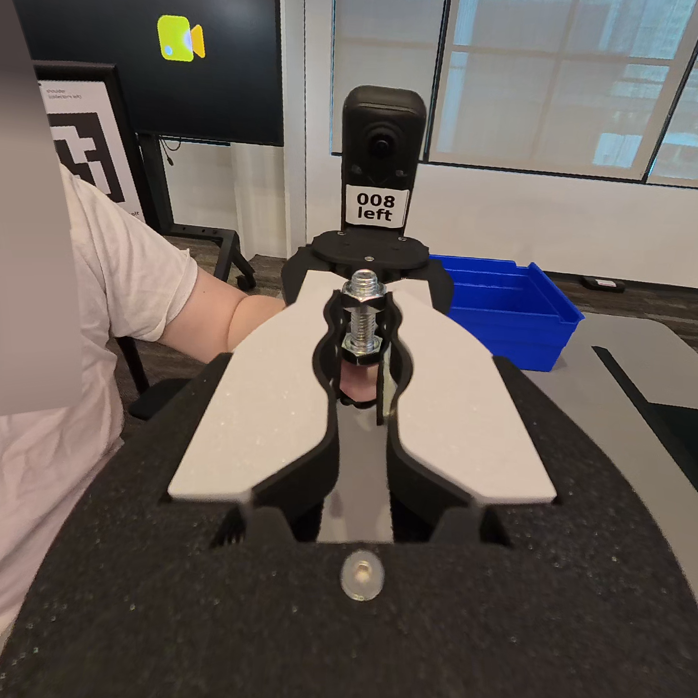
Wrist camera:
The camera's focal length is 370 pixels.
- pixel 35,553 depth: 33.0 cm
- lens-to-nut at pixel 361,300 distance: 13.2 cm
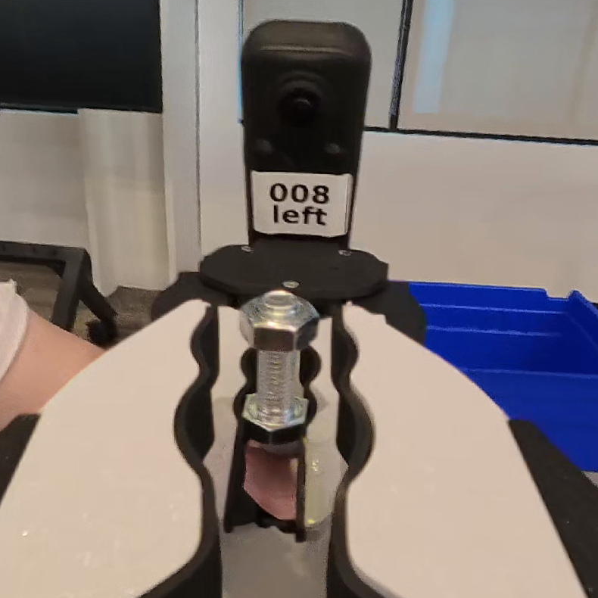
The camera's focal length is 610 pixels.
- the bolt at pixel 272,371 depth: 14.4 cm
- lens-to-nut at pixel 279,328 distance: 13.6 cm
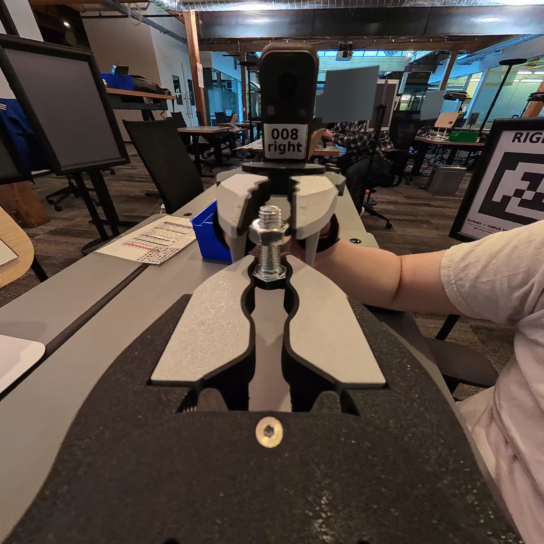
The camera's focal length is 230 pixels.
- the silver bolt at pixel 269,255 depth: 10.3 cm
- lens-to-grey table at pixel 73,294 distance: 45.4 cm
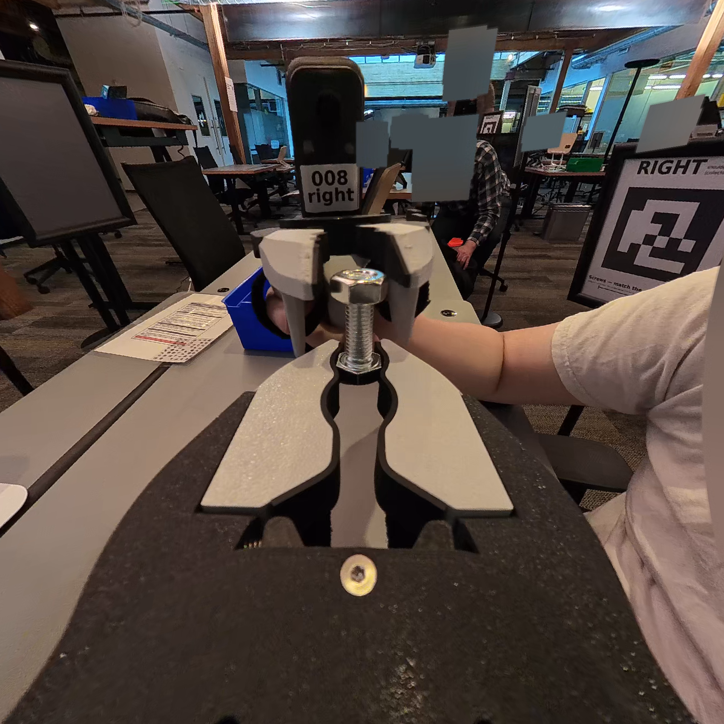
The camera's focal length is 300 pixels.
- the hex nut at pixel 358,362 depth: 10.9 cm
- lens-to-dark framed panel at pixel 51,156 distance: 65.6 cm
